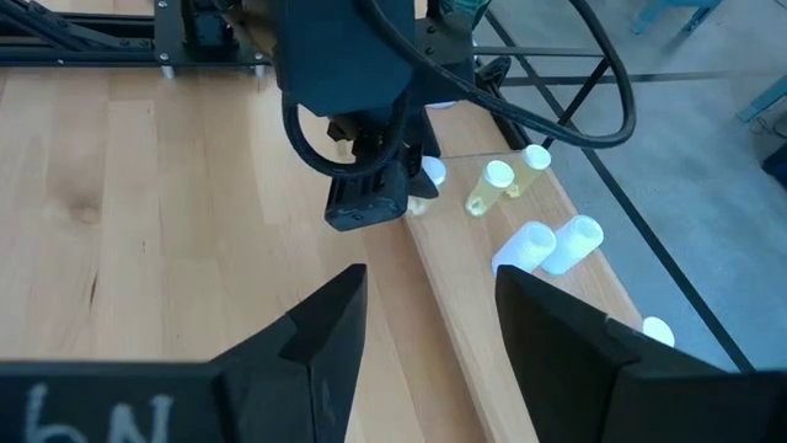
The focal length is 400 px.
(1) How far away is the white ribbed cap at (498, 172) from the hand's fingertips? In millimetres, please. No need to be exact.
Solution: 277 mm
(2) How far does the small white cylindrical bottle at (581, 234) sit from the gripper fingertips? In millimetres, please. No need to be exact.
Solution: 284 mm
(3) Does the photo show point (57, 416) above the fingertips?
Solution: no
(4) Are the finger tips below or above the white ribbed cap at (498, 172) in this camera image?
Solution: below
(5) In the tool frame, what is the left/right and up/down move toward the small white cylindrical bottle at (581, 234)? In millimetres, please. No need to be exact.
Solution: right: 153 mm / down: 80 mm
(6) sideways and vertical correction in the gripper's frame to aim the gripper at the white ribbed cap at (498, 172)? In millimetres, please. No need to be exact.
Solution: right: 85 mm / down: 34 mm
